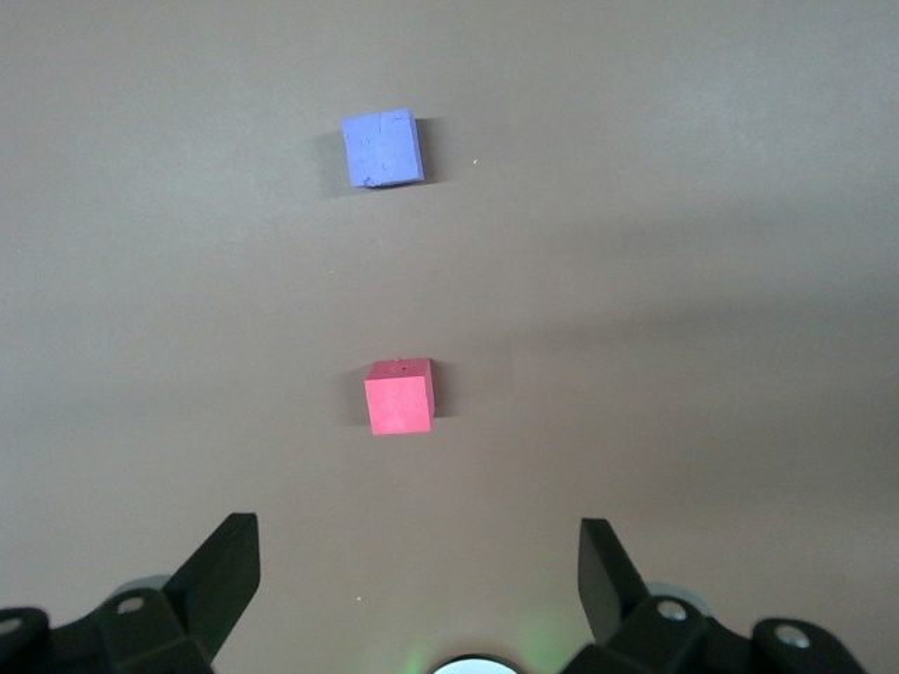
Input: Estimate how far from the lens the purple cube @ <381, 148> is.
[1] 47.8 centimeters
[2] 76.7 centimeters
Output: [1]
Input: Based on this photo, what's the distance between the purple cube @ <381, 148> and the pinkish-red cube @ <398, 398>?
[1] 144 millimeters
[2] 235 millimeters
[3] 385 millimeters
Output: [2]
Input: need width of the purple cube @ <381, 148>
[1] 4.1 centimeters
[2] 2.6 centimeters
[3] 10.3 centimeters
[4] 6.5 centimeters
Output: [4]
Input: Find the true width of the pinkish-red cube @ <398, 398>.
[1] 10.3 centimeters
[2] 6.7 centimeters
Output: [2]
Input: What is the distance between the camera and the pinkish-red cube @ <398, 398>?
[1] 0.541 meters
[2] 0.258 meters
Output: [1]
